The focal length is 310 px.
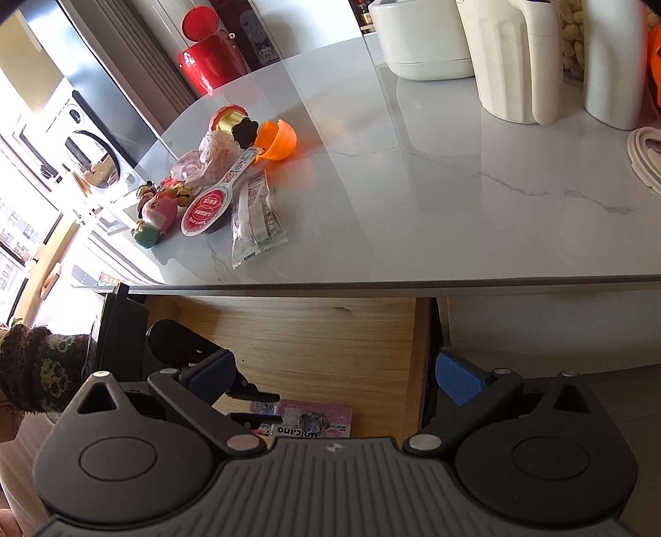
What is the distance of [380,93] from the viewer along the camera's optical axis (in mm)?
296

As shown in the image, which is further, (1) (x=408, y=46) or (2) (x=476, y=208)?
(1) (x=408, y=46)

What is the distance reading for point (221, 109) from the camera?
1.003 ft

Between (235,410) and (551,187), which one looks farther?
(235,410)

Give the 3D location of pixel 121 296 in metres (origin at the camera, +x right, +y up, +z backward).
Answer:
(-0.135, -0.012, -0.161)

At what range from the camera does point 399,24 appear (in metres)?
0.223

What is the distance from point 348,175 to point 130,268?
26.0cm

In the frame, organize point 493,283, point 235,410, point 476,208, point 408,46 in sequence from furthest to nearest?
point 235,410
point 408,46
point 476,208
point 493,283

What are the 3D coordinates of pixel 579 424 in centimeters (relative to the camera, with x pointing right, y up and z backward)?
(5.6, -3.4, -4.8)

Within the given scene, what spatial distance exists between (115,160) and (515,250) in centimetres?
197.5

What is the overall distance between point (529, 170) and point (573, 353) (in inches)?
6.48

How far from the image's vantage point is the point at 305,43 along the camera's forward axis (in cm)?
118.3

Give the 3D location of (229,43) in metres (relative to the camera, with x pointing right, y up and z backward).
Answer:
(-0.453, 1.010, -0.978)

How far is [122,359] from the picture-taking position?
0.153 m

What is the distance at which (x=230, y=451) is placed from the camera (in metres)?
0.052

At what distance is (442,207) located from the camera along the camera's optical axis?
0.600 feet

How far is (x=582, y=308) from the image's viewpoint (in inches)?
5.76

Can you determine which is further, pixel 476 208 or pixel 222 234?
pixel 222 234

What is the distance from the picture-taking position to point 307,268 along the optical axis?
0.195 m

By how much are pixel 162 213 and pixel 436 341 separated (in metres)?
0.296

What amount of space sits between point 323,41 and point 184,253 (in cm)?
143.9

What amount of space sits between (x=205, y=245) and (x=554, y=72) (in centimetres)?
29.6

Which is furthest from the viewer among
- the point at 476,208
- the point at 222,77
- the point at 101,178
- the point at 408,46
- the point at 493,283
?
the point at 101,178
